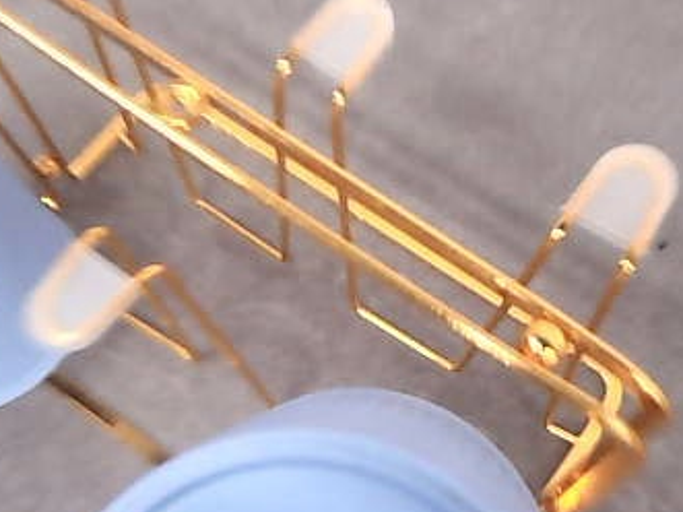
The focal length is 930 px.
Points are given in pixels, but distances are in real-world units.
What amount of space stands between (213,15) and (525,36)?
5.27 inches

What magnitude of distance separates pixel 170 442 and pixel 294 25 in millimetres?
187

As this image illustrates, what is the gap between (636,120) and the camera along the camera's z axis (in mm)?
387

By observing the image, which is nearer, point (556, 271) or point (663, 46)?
point (556, 271)

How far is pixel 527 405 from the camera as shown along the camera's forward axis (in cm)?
34.2

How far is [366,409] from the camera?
0.122 metres

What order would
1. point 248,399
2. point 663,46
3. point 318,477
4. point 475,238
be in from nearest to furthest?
point 318,477 < point 248,399 < point 475,238 < point 663,46

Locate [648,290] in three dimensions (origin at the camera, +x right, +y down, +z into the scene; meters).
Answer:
(0.117, 0.013, 0.358)

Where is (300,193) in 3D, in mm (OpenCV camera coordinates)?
(-17, -25, 380)

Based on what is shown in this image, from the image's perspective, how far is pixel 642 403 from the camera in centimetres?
20.1

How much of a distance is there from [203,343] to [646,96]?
205 millimetres

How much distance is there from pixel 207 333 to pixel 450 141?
12.6 cm

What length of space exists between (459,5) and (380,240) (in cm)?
11.5

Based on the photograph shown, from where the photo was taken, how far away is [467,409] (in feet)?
1.122

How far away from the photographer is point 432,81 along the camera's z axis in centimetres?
39.9

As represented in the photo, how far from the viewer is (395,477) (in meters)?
0.088

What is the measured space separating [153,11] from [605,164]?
0.853 ft

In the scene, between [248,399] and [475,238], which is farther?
[475,238]

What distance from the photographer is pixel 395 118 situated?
392 millimetres

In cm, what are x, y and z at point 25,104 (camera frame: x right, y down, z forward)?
(-13.2, -6.3, 39.5)

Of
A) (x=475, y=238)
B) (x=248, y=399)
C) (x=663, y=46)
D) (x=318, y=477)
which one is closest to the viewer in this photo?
(x=318, y=477)

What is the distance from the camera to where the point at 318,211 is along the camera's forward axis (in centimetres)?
37.7

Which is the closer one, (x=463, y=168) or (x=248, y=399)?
(x=248, y=399)
